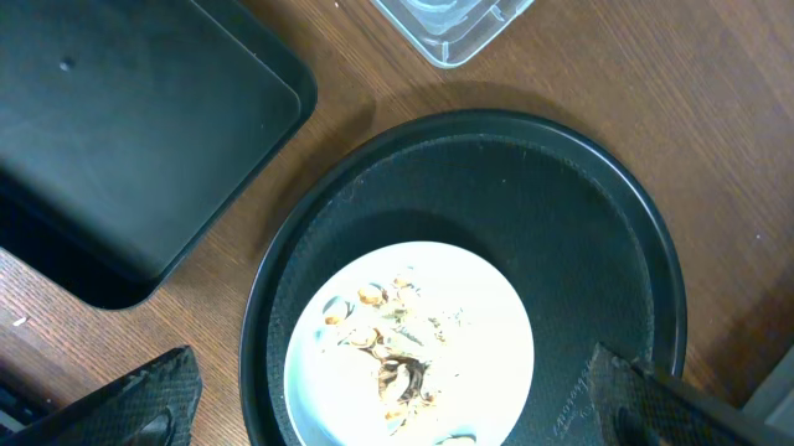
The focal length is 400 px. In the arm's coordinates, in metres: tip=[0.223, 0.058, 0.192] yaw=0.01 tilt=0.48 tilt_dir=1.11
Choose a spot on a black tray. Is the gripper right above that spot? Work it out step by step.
Black tray: pixel (158, 94)
Going straight down, the gripper lands at: (331, 262)
Offset right in the picture ≈ -0.114 m
Offset up in the picture ≈ 0.111 m
Picture right, in the arm's axes = (cos(yaw), sin(yaw)) = (cos(0.01), sin(0.01)) = (1.000, 0.010)
Picture up, in the arm's axes = (-sin(yaw), cos(yaw)) = (-0.010, 1.000)
Move = offset right * picture right + offset up * picture up = -0.114 * (1.000, 0.010) + 0.111 * (-0.010, 1.000) = (-0.115, 0.110) m
Goal = tip + move = (0.223, 0.058) + (-0.115, 0.110) = (0.108, 0.168) m
Distance to move = sqrt((-0.115)^2 + 0.110^2) = 0.159 m
Lined up (within 0.02 m)? 0.159 >= 0.02, so no
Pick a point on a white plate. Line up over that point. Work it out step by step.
White plate: pixel (335, 413)
Going straight down, the gripper lands at: (331, 262)
Offset right in the picture ≈ 0.003 m
Offset up in the picture ≈ -0.113 m
Picture right, in the arm's axes = (cos(yaw), sin(yaw)) = (cos(0.01), sin(0.01)) = (1.000, 0.010)
Picture up, in the arm's axes = (-sin(yaw), cos(yaw)) = (-0.010, 1.000)
Move = offset right * picture right + offset up * picture up = 0.003 * (1.000, 0.010) + (-0.113) * (-0.010, 1.000) = (0.004, -0.113) m
Goal = tip + move = (0.223, 0.058) + (0.004, -0.113) = (0.227, -0.055) m
Distance to move = sqrt(0.004^2 + (-0.113)^2) = 0.113 m
Lined up before moving (within 0.02 m)? 0.113 >= 0.02, so no
